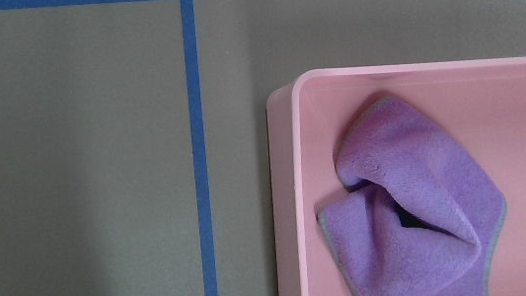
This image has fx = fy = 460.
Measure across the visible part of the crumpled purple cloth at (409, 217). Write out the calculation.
Actual size ~ 13.6 cm
Edge pixels: (333, 256), (489, 178)
Apparent size = sqrt((489 - 333)**2 + (256 - 178)**2) = 174 px
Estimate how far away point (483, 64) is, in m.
0.267
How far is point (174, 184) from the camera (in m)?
0.349
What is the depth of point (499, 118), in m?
0.377
